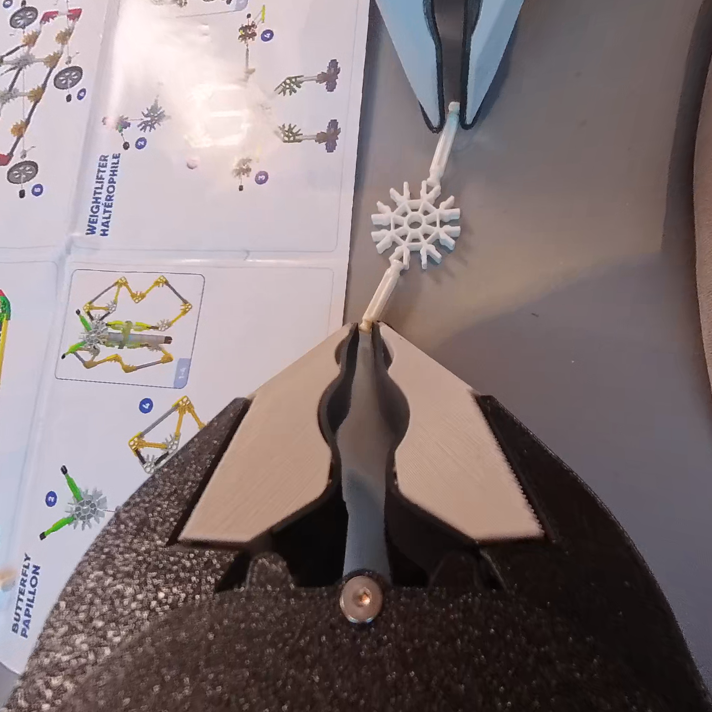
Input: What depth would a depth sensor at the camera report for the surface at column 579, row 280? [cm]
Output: 14.5
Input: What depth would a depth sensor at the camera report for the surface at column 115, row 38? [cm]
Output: 21.0
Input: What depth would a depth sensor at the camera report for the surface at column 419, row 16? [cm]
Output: 12.8
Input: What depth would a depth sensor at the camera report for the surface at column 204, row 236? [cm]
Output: 18.2
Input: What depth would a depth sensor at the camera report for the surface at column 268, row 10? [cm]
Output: 19.5
